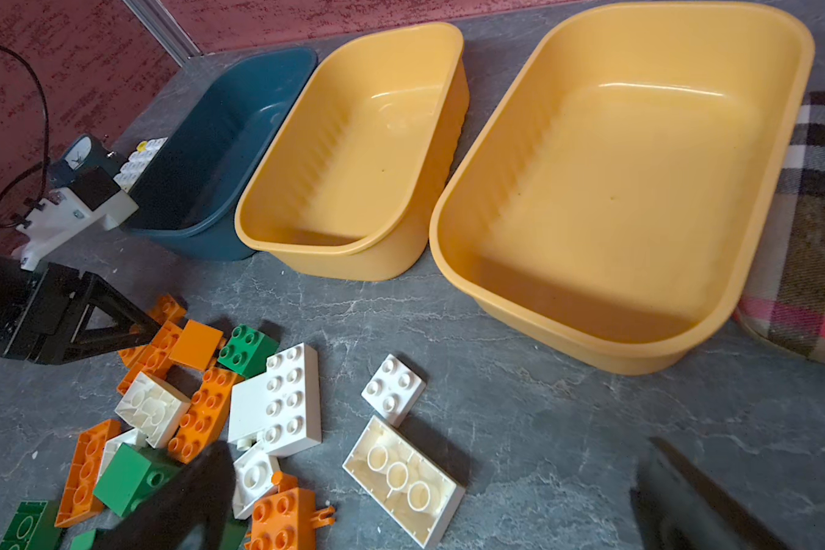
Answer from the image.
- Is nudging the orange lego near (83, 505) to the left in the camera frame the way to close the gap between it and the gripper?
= no
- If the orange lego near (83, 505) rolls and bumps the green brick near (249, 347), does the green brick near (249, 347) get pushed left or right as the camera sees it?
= right
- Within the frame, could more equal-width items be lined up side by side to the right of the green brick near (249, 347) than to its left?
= yes
